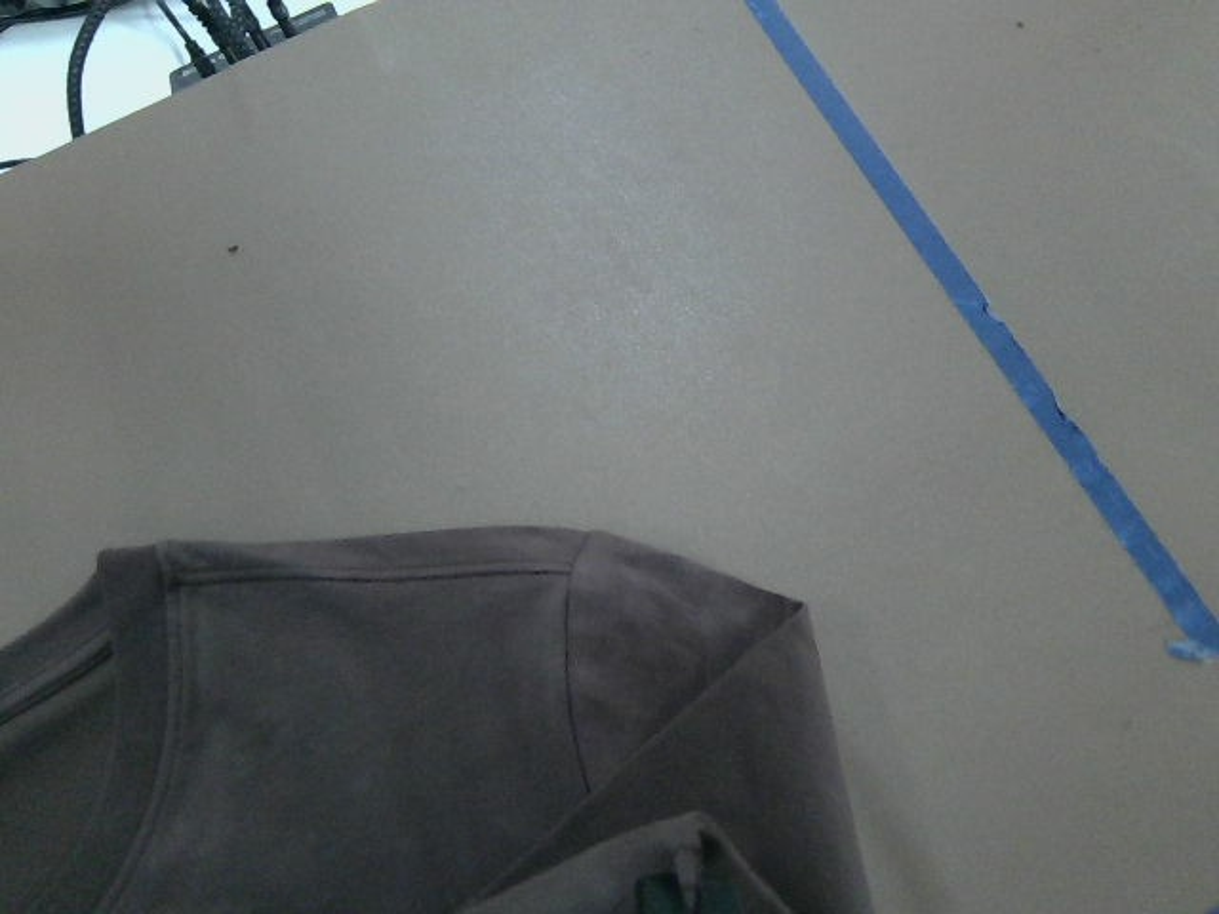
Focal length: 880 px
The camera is 27 cm above the table.
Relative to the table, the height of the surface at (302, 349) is 0 cm.
